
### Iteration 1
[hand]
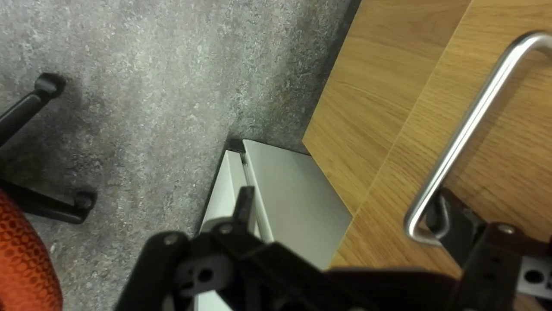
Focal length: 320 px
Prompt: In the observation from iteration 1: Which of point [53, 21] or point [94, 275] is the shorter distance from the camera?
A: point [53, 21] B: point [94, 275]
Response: A


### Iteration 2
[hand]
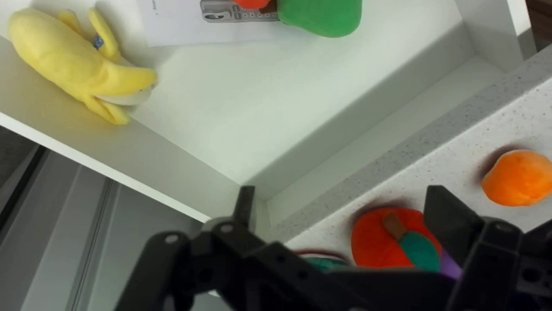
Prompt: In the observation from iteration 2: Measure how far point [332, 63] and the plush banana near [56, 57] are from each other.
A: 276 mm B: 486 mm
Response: A

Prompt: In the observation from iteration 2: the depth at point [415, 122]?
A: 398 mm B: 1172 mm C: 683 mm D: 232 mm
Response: A

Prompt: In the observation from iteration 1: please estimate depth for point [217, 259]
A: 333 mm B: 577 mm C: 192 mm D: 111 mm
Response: D

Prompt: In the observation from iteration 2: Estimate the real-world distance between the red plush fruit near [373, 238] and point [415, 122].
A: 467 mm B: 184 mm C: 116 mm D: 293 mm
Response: B

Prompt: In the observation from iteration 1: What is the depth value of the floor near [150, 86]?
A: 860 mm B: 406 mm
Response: A

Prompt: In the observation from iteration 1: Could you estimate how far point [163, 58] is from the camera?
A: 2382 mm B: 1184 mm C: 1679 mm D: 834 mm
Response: D

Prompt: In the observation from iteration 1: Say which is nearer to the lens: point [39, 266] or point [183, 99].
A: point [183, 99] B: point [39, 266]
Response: B

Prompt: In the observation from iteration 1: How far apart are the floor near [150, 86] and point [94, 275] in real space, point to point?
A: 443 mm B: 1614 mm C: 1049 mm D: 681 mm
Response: D

